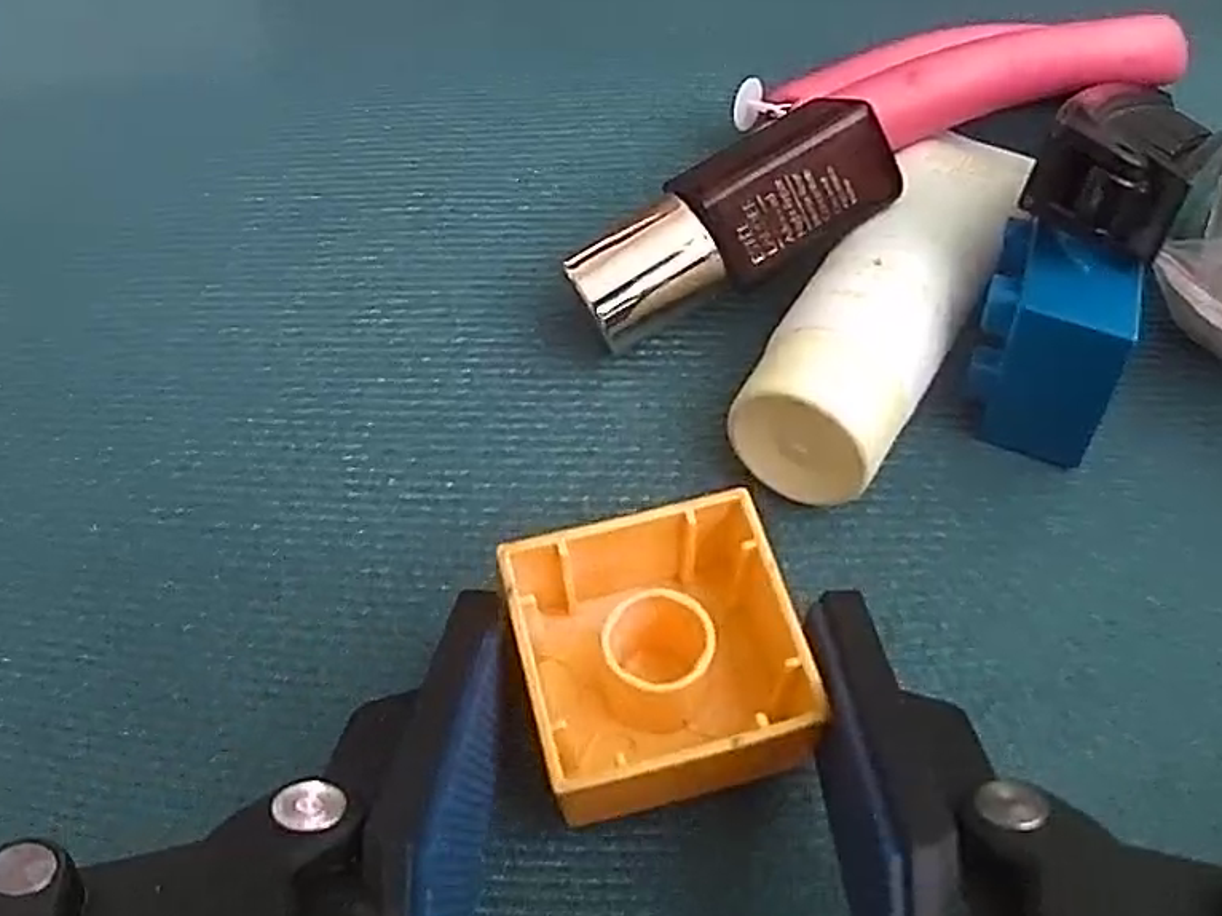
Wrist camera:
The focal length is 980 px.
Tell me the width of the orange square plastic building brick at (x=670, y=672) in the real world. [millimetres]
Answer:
34 millimetres
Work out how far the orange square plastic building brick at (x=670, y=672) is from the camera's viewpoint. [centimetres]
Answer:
12.1 centimetres
